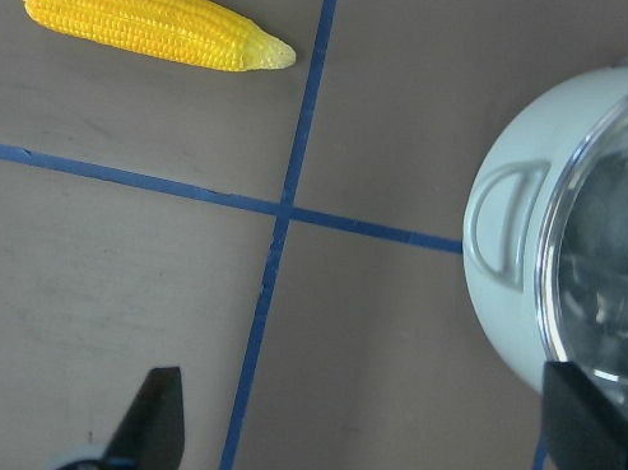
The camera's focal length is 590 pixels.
Test item: indicate whether the lid is located left or right of the gripper.
right
How far must the end effector move forward until its tips are level with the lid? (in inches) Digits only.
10.2
